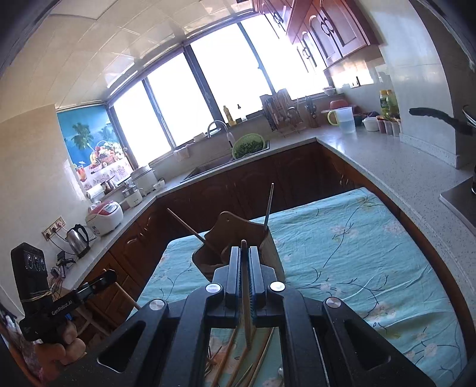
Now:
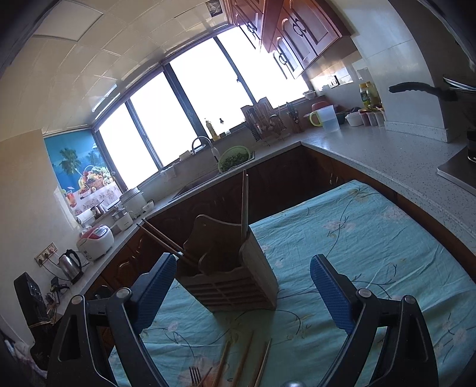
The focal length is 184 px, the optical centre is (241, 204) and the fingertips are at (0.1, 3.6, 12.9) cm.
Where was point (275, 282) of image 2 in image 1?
[282, 275]
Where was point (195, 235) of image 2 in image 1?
[218, 228]
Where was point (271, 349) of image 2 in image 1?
[274, 333]
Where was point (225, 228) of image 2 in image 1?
[246, 225]
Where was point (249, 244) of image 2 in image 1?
[267, 242]
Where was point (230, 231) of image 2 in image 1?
[251, 228]
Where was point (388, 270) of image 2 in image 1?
[380, 279]
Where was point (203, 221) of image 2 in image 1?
[227, 217]
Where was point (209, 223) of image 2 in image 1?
[232, 219]
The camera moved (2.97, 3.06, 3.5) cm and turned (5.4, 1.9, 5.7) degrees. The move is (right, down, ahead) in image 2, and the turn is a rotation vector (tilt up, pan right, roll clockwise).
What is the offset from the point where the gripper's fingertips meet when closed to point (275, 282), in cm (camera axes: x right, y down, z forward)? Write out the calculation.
Match in image 1: (282, 275)
Lens distortion: too large to triangulate
Depth ≈ 30.8 cm
Right of the camera ≈ 6.0 cm
Down from the camera ≈ 14.1 cm
From the fingertips = (right, down, depth) − fingertips = (6.0, 14.1, 30.8) − (0.1, 3.6, 12.9) = (5.9, 10.5, 17.9) cm
Between the fingers? no
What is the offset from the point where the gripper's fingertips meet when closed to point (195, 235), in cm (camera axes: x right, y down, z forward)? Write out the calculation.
Match in image 1: (218, 228)
Lens distortion: small
Corrected for the turn = (218, 228) rotated by (-5.4, -1.9, -5.7) degrees = (215, 249)
Parallax in x = 215 − 195 = 20 px
Pixels from centre = 215 − 241 = -26 px
Depth = (focal length × move right − pixels from centre × move ahead) ÷ parallax = (184 × 2.97 − (-26) × 3.5) ÷ 20 = (546.48 − (-91)) ÷ 20 = 637.48 ÷ 20 = 31.9 cm
Right of the camera ≈ -8.3 cm
Down from the camera ≈ 5.6 cm
From the fingertips = (right, down, depth) − fingertips = (-8.3, 5.6, 31.9) − (0.1, 3.6, 12.9) = (-8.4, 2.0, 19.0) cm
Between the fingers? no
